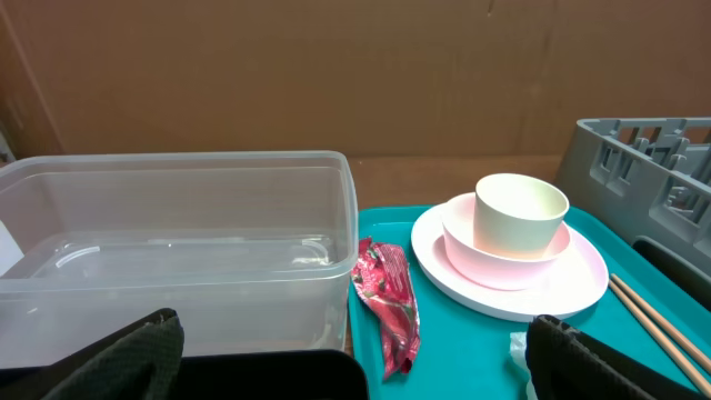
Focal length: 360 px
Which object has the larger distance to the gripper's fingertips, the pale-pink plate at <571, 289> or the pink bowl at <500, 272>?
pale-pink plate
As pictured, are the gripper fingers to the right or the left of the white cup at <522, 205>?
left
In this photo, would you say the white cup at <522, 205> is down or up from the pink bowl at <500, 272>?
up
